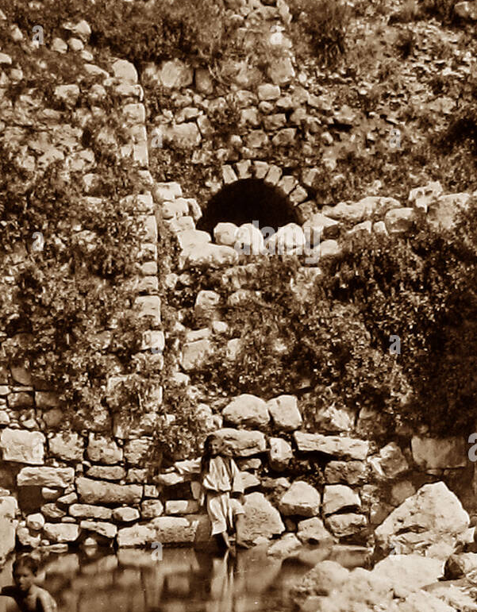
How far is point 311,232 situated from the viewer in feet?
45.0

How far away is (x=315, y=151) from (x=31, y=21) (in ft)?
13.9

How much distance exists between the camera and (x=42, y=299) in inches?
503

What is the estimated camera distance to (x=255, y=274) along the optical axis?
44.3 ft

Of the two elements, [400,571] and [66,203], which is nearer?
[400,571]

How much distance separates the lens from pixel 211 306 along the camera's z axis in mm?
13493

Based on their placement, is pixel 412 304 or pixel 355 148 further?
pixel 355 148

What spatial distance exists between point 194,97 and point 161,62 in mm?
672

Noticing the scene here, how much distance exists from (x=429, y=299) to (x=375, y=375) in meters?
1.11

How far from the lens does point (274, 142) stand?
15.2m

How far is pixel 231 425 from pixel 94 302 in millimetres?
2171

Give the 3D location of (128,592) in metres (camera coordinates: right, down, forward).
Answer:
(-1.11, 2.89, 11.11)

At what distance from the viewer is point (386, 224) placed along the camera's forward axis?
44.5 feet

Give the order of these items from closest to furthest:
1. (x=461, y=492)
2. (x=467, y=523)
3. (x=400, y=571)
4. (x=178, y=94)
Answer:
(x=400, y=571), (x=467, y=523), (x=461, y=492), (x=178, y=94)

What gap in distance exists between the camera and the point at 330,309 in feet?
43.6

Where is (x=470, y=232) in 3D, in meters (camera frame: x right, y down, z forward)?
(2.77, -0.88, 12.90)

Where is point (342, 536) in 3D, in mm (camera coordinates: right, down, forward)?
(1206, 2665, 12620)

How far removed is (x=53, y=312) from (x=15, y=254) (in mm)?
834

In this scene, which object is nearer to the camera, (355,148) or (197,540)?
(197,540)

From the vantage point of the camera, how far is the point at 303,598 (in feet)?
28.6

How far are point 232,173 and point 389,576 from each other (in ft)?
26.2

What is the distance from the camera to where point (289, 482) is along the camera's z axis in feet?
42.0

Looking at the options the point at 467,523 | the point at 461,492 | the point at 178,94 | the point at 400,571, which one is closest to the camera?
the point at 400,571
